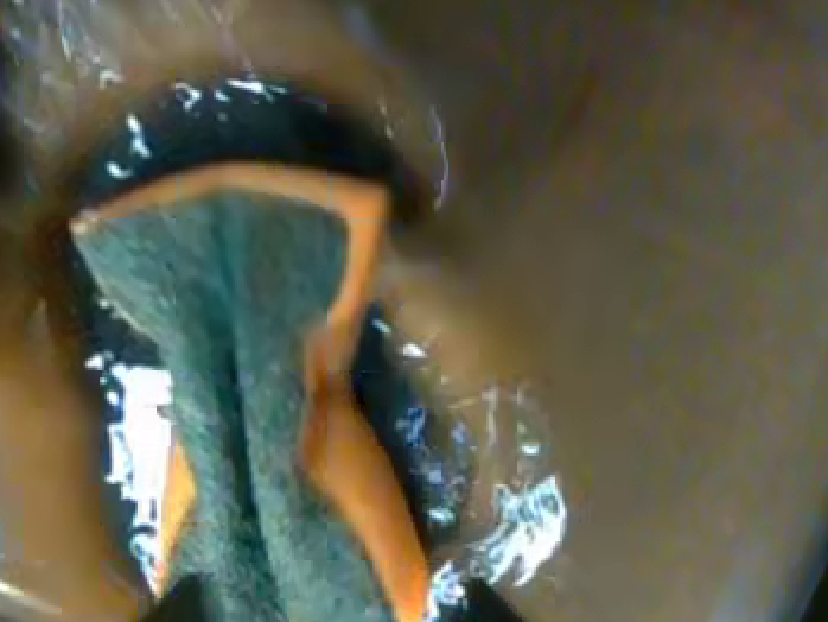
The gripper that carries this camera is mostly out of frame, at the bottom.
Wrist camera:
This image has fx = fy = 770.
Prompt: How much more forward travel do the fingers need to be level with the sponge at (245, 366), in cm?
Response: 3.7 centimeters

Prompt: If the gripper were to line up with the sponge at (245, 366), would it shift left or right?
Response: left

